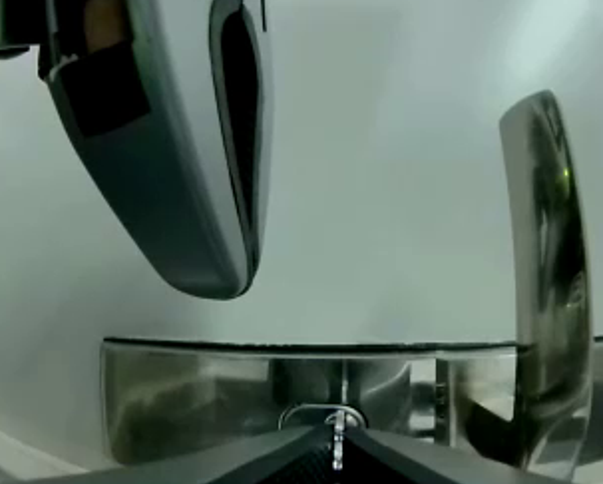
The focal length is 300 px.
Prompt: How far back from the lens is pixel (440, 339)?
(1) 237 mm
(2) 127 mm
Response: 2

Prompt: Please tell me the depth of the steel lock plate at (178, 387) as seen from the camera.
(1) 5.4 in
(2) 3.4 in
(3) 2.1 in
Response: 1

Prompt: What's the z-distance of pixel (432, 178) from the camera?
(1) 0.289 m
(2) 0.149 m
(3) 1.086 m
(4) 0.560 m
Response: 2

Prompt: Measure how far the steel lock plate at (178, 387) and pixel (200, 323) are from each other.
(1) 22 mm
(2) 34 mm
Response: 2

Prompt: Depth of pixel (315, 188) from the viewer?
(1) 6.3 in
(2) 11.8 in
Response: 1

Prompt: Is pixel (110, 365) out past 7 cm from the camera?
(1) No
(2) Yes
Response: 2

